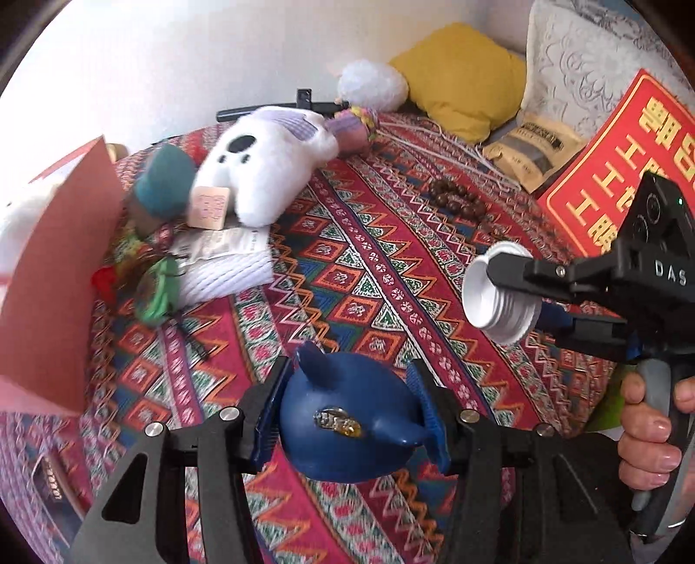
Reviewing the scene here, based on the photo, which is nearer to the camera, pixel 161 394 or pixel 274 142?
pixel 161 394

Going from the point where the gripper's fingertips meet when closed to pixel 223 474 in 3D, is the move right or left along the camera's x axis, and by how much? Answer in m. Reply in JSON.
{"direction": "left", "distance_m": 0.031}

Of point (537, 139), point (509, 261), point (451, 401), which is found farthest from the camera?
point (537, 139)

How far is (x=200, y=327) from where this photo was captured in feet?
0.719

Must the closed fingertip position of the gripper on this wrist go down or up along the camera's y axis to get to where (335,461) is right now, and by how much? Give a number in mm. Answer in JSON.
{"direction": "down", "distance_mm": 23}

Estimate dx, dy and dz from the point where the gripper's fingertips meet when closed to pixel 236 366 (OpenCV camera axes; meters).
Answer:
(-0.093, 0.027, 0.076)

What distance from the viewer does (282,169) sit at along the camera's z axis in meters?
0.250

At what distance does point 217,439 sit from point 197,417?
155mm

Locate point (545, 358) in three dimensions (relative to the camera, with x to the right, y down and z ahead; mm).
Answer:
(229, 75, 238)

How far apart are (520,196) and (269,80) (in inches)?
24.56

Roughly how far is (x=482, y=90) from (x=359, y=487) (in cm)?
80.4

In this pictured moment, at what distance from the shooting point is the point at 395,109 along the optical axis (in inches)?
23.24

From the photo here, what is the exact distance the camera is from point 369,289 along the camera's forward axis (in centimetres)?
26.2

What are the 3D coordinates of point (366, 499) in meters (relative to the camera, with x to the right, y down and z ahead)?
(0.015, 0.156, 0.158)

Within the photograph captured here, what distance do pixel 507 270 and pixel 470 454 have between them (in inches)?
4.37

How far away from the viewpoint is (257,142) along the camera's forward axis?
241 mm

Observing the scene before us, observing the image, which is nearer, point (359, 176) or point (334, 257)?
point (334, 257)

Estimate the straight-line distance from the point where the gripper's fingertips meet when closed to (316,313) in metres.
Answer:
0.115

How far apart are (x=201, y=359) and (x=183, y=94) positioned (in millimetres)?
609

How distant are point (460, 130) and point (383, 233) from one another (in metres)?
0.469

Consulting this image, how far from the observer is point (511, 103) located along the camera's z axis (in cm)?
46.6

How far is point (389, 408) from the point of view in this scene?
0.086m

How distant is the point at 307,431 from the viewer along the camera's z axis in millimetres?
81

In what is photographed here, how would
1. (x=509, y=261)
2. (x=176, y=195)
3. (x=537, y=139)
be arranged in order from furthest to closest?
(x=537, y=139) → (x=176, y=195) → (x=509, y=261)

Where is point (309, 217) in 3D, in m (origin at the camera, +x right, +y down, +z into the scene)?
(-0.044, -0.091, 0.309)

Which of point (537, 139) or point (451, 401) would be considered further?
point (537, 139)

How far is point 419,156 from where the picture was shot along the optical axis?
442 millimetres
